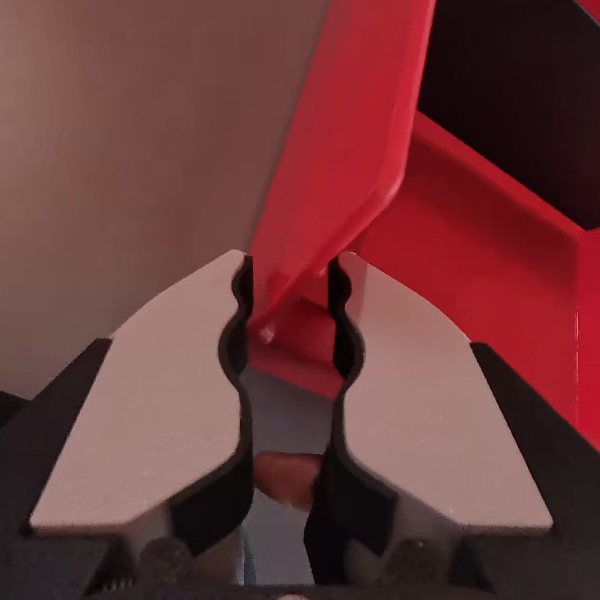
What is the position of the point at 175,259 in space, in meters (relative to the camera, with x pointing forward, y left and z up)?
(0.165, 0.043, 0.014)

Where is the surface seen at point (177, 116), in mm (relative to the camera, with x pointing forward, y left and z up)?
(179, 46, 68)

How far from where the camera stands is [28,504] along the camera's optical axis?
65 mm

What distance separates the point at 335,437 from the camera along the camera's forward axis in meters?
0.075

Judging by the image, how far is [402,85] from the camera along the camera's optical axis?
0.298 feet

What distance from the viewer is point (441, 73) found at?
206 mm

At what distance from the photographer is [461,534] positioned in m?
0.064

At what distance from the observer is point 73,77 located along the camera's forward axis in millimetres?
162

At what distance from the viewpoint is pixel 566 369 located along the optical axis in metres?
0.246

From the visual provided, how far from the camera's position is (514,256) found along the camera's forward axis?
0.806 feet

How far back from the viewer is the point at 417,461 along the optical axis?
7.3 centimetres

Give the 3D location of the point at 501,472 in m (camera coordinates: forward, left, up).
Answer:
(0.072, -0.029, -0.025)
